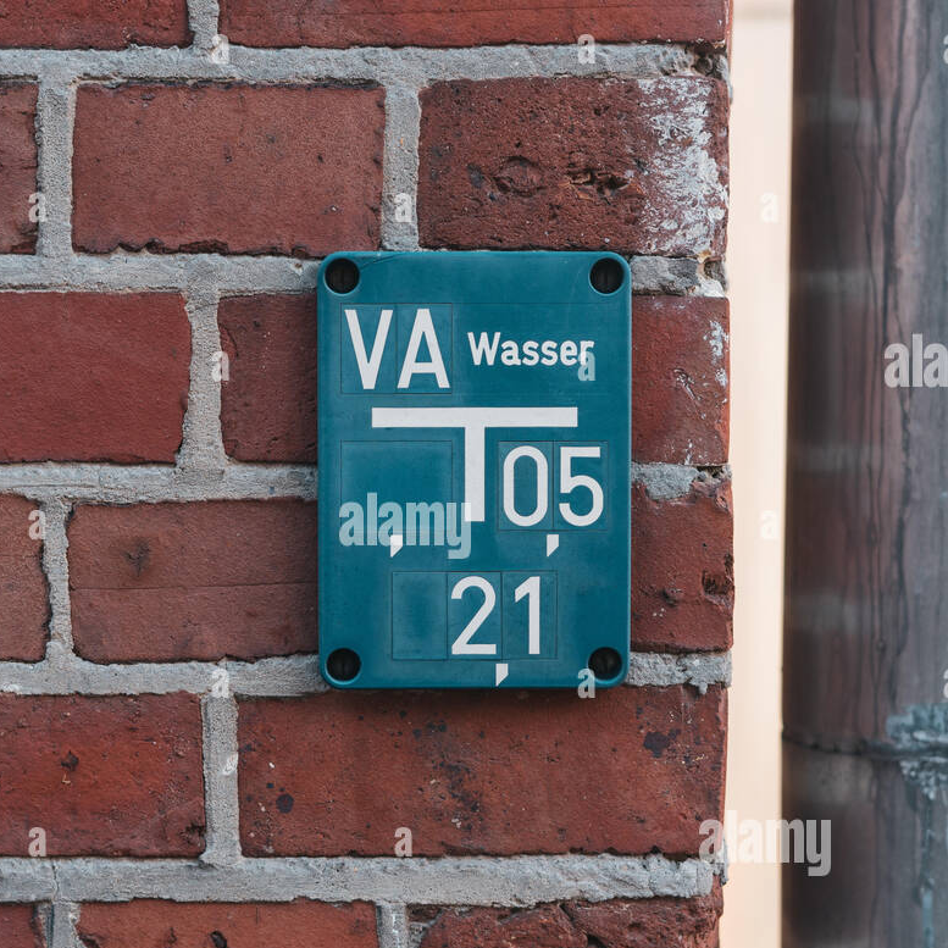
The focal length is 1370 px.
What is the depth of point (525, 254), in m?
0.539
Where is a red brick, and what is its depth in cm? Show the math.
Pixel: (478, 771)
Endpoints: (240, 776), (721, 766)
Size in the image = √((721 − 240)² + (776 − 766)²) = 481 px
True size ≈ 19.5 cm
Depth = focal length × true size ÷ size in the image = 1370 × 19.5 ÷ 481 = 55.5 cm
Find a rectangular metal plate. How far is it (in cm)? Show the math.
Pixel: (474, 469)
Endpoints: (470, 687), (474, 253)
Size in the image = √((474 − 470)² + (687 − 253)²) = 434 px
True size ≈ 17.1 cm
Depth = focal length × true size ÷ size in the image = 1370 × 17.1 ÷ 434 = 54.0 cm
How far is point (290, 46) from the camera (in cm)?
54.1
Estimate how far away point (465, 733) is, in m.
0.554
